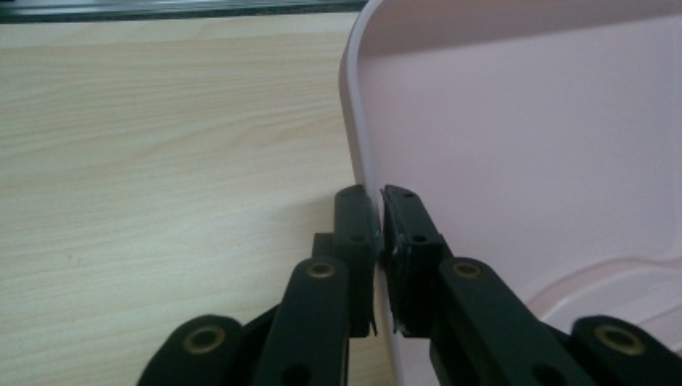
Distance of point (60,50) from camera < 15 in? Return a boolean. true
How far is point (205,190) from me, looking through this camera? I'd say 10.1 in.
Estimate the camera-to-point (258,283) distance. Approximately 9.7 in.
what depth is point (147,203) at Roughly 9.7 in from the viewpoint.
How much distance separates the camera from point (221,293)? About 9.5 in from the camera.
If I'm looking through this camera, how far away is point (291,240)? Somewhere near 10.2 in.
